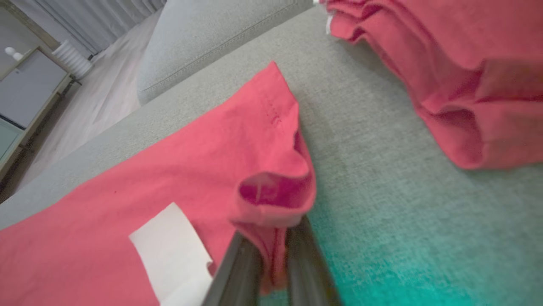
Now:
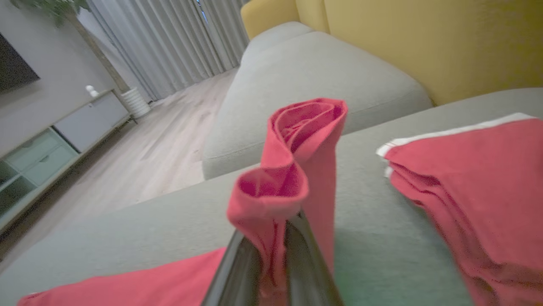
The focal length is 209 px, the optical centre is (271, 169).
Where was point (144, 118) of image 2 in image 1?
[88, 77]
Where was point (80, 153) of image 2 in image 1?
[25, 129]
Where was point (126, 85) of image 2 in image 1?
[54, 40]
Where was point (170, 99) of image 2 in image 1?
[112, 48]
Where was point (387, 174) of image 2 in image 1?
[327, 28]
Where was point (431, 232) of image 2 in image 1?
[384, 82]
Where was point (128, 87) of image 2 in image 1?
[58, 42]
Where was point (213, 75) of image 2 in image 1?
[155, 9]
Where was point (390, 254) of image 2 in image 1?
[328, 121]
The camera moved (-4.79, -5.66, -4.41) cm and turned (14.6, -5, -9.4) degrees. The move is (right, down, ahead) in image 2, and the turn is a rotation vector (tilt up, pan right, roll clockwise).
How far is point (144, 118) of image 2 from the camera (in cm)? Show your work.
Match in image 1: (88, 77)
Lens distortion: too large to triangulate
Estimated depth ≈ 278.0 cm
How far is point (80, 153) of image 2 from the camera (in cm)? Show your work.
Match in image 1: (25, 129)
Lens distortion: too large to triangulate
Estimated depth ≈ 189.4 cm
